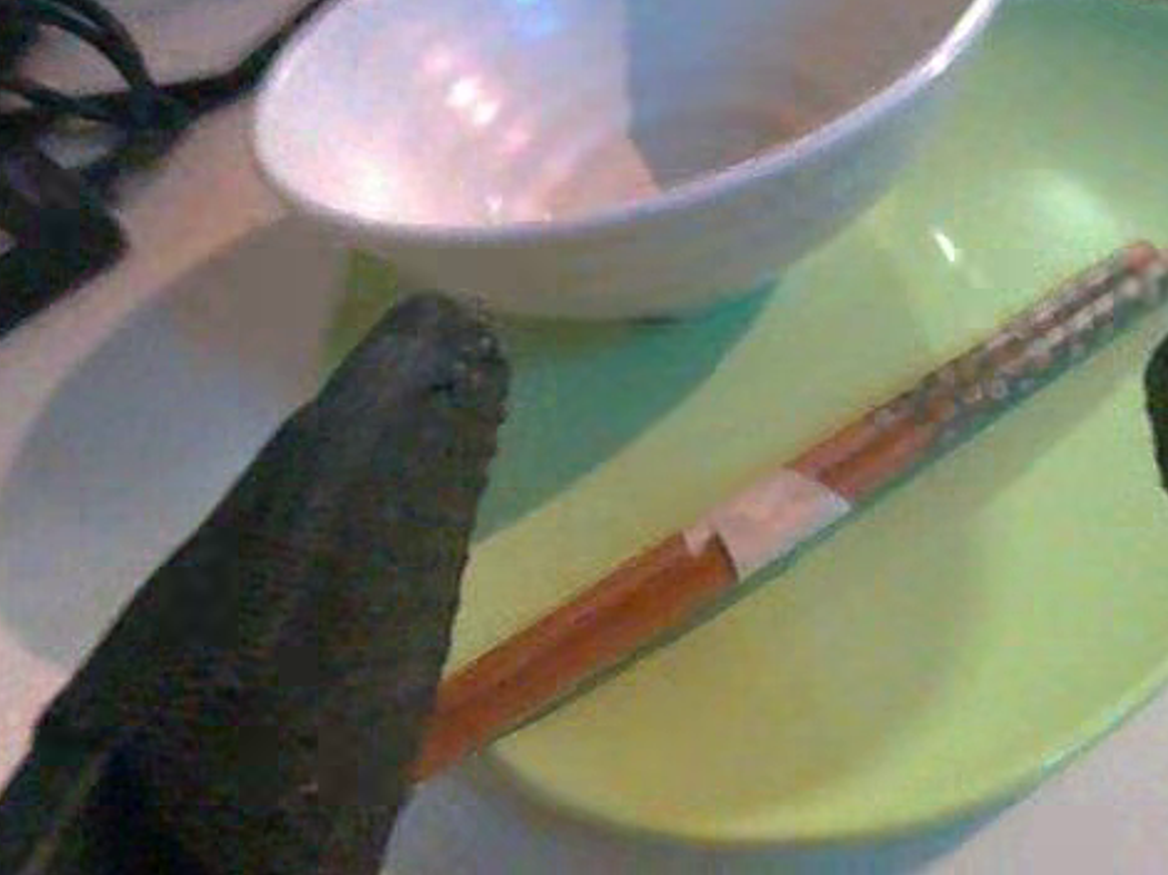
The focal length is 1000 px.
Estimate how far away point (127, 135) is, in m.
0.360
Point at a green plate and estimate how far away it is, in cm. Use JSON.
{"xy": [977, 625], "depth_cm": 15.8}
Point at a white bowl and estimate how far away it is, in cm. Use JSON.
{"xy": [612, 95], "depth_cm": 25.8}
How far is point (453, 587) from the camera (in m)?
0.086
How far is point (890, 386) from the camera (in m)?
0.200
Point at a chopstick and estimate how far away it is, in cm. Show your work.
Pixel: (669, 585)
Edge pixels: (780, 471), (817, 530)
Size in the image = sqrt((817 - 780)^2 + (530 - 471)^2) = 70 px
True size: about 1.2 cm
Depth = focal length * true size / size in the image = 1000 * 1.2 / 70 = 17.1 cm
